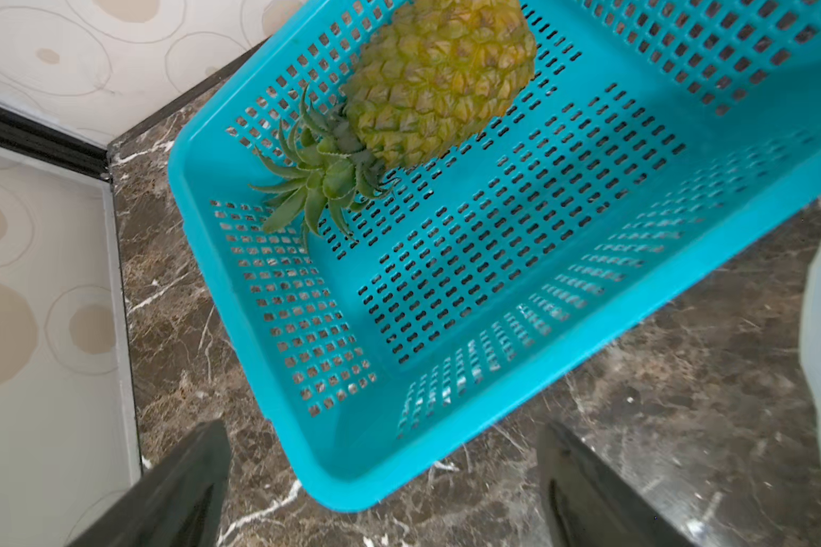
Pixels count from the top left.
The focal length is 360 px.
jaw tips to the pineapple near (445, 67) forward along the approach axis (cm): 17.6
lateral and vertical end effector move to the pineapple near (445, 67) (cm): right 4.1 / up 7.7
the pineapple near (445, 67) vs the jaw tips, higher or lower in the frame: higher
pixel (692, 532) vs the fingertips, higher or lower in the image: lower
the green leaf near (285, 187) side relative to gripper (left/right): left
